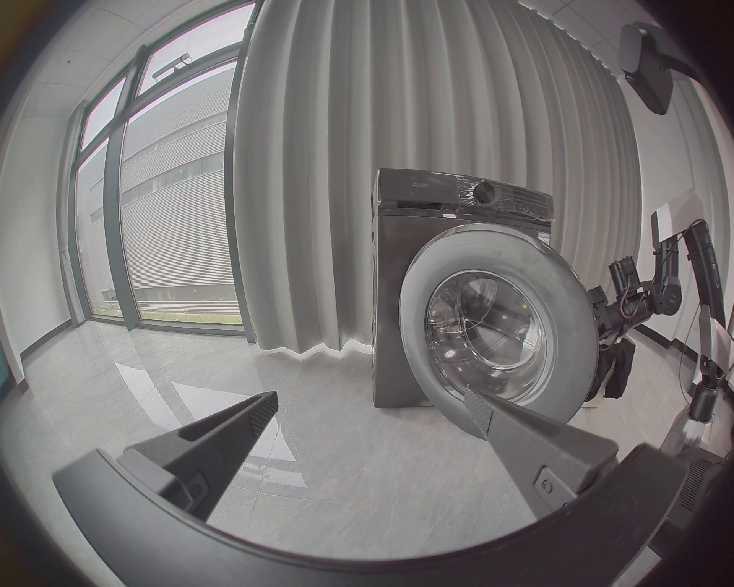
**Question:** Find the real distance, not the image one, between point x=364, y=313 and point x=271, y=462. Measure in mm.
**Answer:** 786

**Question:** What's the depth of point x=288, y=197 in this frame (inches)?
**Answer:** 32.2

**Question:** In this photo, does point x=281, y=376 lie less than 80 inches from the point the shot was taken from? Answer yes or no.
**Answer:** yes

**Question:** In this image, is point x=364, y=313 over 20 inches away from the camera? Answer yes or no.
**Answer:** yes

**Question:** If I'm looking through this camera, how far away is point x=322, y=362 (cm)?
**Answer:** 103.7

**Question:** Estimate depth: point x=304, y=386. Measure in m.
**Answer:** 0.859

